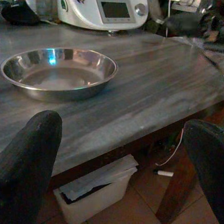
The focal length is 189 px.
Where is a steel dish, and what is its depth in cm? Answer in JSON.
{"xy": [59, 72], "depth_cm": 27.8}
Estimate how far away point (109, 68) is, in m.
0.282
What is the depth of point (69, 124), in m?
0.194
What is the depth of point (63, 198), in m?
0.620
